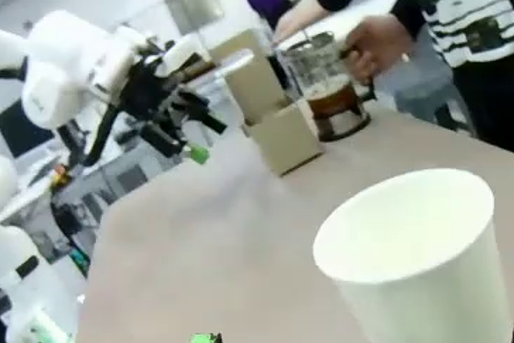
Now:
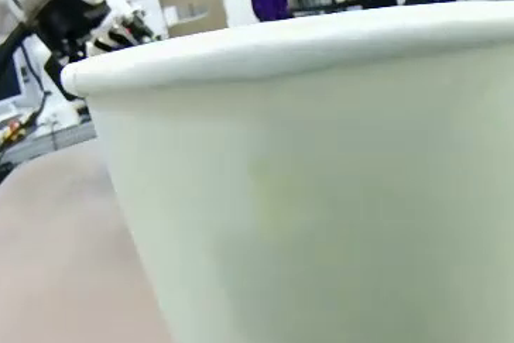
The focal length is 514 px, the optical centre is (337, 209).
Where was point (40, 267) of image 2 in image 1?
[189, 287]
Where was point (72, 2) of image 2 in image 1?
[151, 80]
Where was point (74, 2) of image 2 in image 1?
[152, 79]
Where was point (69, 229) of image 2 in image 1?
[196, 254]
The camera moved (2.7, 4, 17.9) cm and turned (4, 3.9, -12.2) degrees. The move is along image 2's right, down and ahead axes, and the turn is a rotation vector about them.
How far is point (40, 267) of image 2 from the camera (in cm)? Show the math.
Match in image 1: (189, 287)
Lens distortion: too large to triangulate
Depth by eye ≈ 41.7 cm
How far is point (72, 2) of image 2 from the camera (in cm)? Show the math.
Match in image 1: (151, 80)
Lens distortion: too large to triangulate
Depth by eye ≈ 50.3 cm
